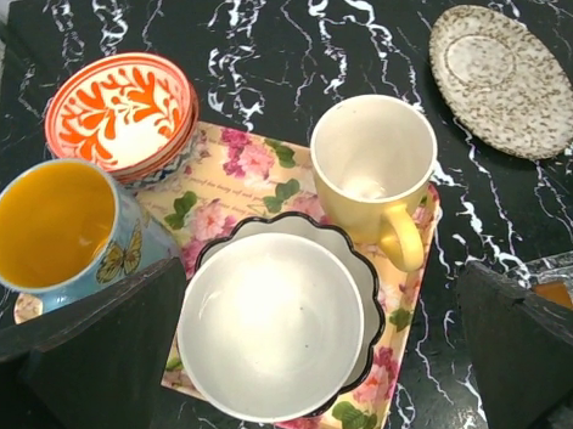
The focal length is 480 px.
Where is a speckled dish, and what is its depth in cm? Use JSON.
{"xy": [503, 79], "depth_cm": 43.8}
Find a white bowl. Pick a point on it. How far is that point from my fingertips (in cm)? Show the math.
Where the fingertips would meet: pixel (318, 272), depth ≈ 14.9 cm
White bowl: pixel (268, 322), depth ≈ 34.2 cm
Ahead = object depth - fingertip depth = 34.2 - 14.9 = 19.3 cm
Right of the fingertips ≈ -3.8 cm
Down from the fingertips ≈ 6.1 cm
Straight-line distance = √(ahead² + right² + down²) = √(19.3² + (-3.8)² + 6.1²) = 20.6 cm
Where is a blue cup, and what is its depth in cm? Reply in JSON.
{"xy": [49, 225], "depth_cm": 31.7}
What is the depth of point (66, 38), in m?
0.500
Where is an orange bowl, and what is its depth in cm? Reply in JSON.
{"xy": [122, 109], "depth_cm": 41.2}
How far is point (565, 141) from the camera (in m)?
0.405
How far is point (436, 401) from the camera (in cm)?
33.7
